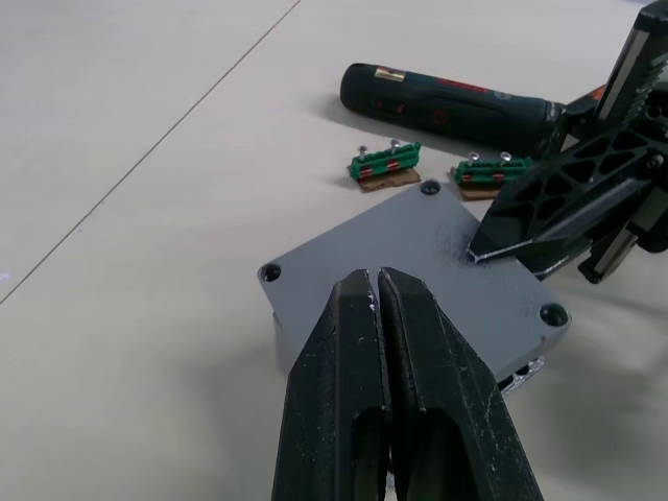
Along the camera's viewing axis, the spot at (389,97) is 10.8 inches out.
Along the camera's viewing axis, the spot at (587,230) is 5.4 inches out.
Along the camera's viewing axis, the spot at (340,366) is 2.4 inches out.
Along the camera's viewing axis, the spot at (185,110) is 11.7 inches out.
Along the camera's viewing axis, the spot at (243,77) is 13.0 inches out.
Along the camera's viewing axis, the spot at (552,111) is 10.2 inches out.
